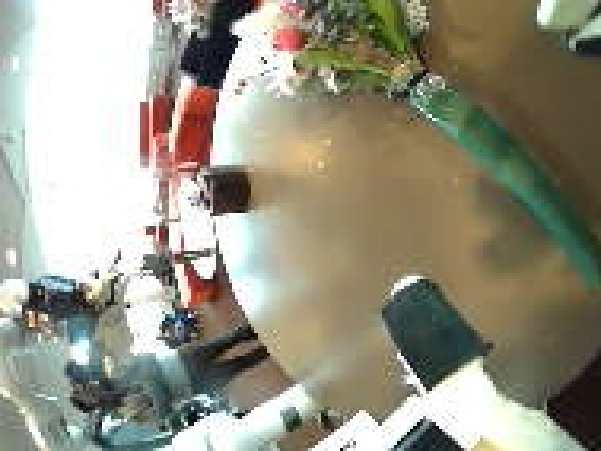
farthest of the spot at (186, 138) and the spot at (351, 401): spot at (186, 138)
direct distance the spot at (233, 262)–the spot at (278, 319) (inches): 9
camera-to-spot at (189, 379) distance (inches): 50
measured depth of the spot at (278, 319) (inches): 22
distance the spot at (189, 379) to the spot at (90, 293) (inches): 55
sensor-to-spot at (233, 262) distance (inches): 27
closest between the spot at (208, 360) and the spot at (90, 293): spot at (90, 293)
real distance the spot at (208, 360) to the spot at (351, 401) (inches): 56
